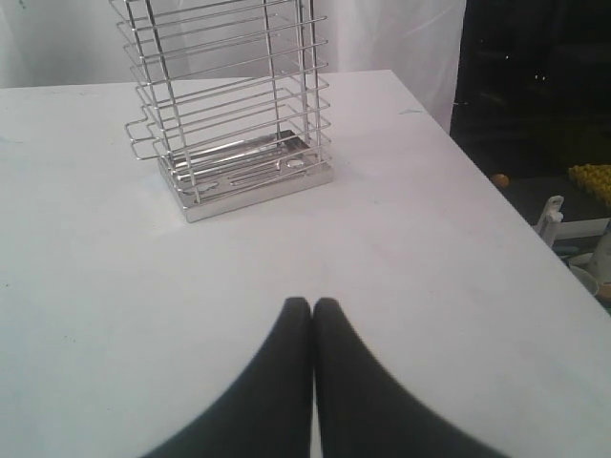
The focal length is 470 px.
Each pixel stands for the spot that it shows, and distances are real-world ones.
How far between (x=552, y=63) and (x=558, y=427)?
5.392 feet

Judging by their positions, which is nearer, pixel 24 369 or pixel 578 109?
pixel 24 369

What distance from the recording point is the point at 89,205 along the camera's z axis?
459 mm

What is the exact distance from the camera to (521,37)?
5.220ft

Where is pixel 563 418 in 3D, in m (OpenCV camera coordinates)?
(0.155, 0.127, 0.285)

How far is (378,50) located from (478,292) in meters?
0.535

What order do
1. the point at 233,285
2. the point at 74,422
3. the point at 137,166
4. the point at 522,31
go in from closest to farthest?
1. the point at 74,422
2. the point at 233,285
3. the point at 137,166
4. the point at 522,31

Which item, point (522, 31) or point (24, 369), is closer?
point (24, 369)

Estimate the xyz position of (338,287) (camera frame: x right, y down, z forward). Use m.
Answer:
(0.027, 0.064, 0.372)

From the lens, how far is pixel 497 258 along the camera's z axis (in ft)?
1.325

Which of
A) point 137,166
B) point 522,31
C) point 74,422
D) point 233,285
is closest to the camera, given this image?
point 74,422

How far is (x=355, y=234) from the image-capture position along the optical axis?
42.9cm

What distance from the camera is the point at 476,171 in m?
0.525

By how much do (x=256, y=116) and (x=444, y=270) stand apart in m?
0.353

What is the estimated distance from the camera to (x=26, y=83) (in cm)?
76.2

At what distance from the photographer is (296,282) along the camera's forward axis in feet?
1.231

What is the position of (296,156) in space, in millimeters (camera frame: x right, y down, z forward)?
(-9, -57, 528)

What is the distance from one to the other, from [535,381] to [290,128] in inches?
16.00

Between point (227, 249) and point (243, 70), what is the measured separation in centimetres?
49.2

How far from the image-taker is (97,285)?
0.369m

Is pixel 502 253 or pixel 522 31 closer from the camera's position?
pixel 502 253

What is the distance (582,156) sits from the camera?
1.748 metres

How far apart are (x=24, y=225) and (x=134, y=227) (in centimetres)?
9.8
